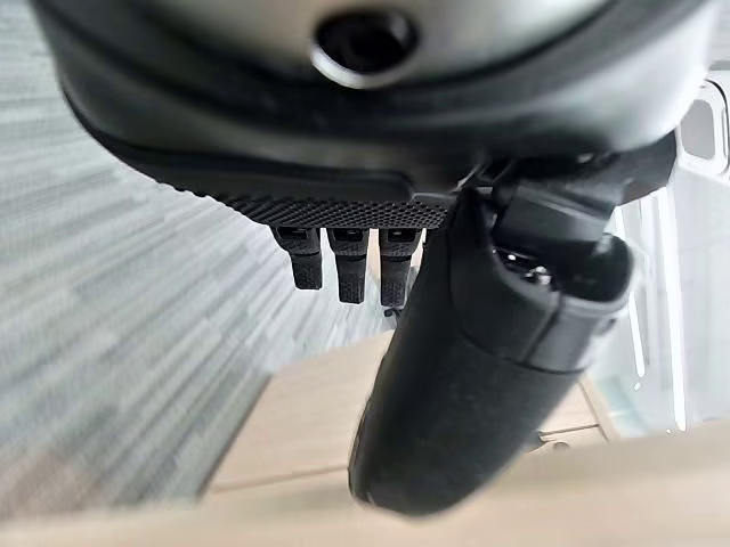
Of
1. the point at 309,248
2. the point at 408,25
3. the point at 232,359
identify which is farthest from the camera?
the point at 232,359

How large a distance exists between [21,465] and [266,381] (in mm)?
537

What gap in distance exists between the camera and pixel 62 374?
2.031 feet

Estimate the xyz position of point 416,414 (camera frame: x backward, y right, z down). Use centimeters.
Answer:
(-6.5, 0.7, 2.4)

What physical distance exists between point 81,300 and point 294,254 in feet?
2.560

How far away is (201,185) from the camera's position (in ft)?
0.201

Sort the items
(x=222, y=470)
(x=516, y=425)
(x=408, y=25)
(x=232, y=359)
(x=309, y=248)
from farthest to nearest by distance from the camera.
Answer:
(x=232, y=359) → (x=222, y=470) → (x=309, y=248) → (x=516, y=425) → (x=408, y=25)

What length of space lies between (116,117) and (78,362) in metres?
0.813

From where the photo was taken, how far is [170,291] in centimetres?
86.3

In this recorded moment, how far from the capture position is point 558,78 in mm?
43

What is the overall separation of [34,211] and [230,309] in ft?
1.518

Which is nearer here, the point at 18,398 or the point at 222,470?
the point at 18,398

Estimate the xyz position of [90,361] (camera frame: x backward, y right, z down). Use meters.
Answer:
(-0.664, -0.558, 0.144)

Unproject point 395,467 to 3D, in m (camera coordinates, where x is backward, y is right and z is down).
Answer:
(-0.071, 0.003, 0.037)

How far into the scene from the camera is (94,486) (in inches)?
23.60

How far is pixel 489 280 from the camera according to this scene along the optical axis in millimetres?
53

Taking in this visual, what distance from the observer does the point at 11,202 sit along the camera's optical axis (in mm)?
648

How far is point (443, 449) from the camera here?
0.215 ft

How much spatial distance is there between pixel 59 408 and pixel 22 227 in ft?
1.152

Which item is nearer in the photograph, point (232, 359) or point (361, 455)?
point (361, 455)

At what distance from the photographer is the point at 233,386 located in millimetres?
917

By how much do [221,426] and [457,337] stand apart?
3.124ft
